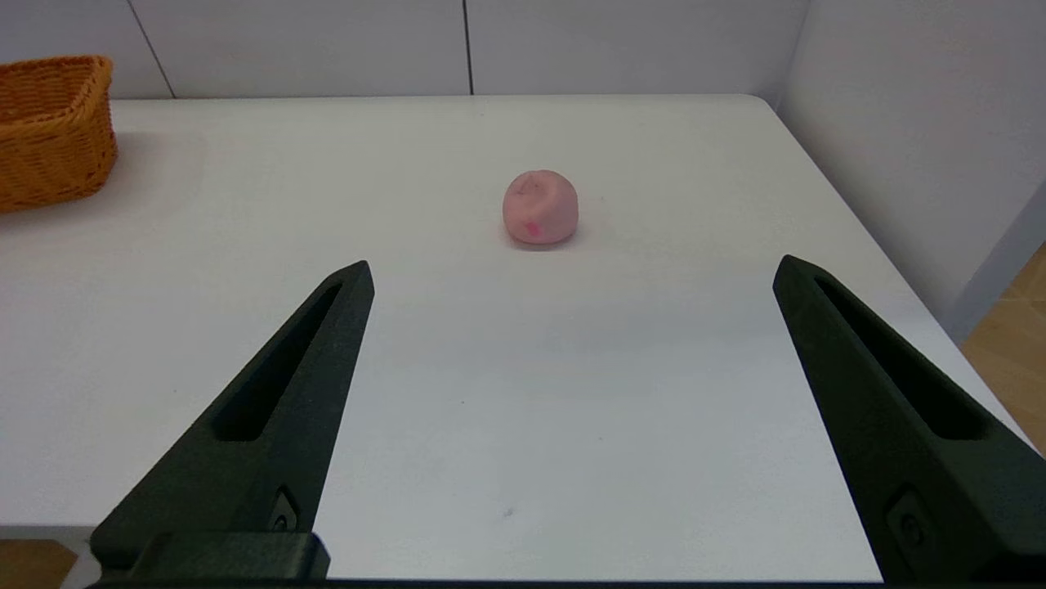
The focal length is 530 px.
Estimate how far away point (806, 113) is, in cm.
58.7
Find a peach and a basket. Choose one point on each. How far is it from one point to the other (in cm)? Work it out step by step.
Peach: pixel (539, 208), depth ≈ 40.6 cm
Basket: pixel (49, 130), depth ≈ 46.3 cm
Difference across the image ≈ 43.7 cm
Depth difference = 46.3 - 40.6 = 5.7 cm
Straight-line distance = √(difference across the image² + depth difference²) = √(43.7² + 5.7²) = 44.1 cm
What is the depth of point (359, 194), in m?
0.500
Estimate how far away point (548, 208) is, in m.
0.406
